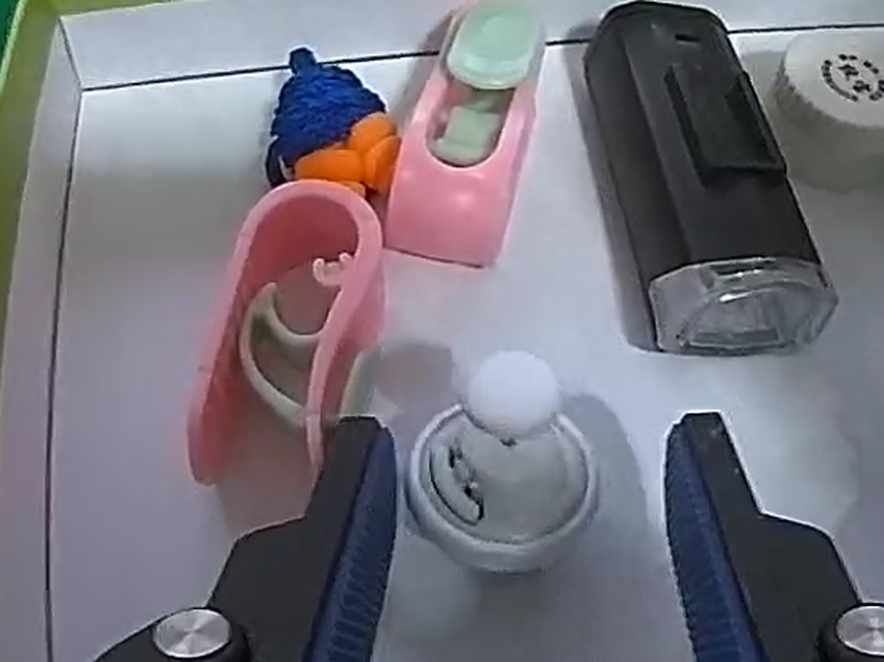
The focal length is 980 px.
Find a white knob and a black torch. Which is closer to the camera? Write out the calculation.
White knob: at (505, 466), depth ≈ 12.6 cm
Black torch: at (706, 171), depth ≈ 15.3 cm
Comparison: 12.6 < 15.3
Answer: white knob
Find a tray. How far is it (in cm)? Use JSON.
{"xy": [16, 133], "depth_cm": 13.6}
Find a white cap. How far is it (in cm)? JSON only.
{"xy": [838, 94], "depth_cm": 17.4}
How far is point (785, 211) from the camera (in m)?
0.15
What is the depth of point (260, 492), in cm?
13.3
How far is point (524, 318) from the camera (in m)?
0.16
